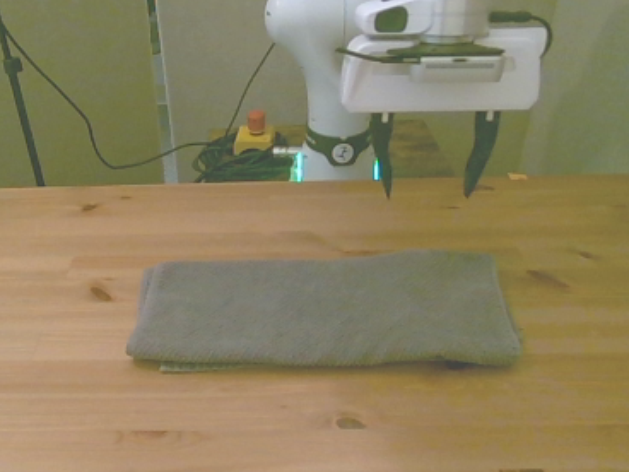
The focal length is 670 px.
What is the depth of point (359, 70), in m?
0.668
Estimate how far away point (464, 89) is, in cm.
67.7
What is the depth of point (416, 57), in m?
0.664
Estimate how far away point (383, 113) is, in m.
0.697
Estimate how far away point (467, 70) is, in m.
0.672
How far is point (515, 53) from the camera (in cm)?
66.1
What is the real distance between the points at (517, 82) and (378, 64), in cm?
14.0
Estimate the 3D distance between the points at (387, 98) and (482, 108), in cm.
9.9
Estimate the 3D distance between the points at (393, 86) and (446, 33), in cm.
7.3
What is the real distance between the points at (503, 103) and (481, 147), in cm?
5.2
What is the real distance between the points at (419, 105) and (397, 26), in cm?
8.8
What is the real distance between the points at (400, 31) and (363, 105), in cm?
8.2
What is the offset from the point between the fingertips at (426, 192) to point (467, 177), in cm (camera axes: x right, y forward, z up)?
4.0, -1.6, 1.6
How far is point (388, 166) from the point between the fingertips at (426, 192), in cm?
5.9
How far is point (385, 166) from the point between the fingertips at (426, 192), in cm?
6.2
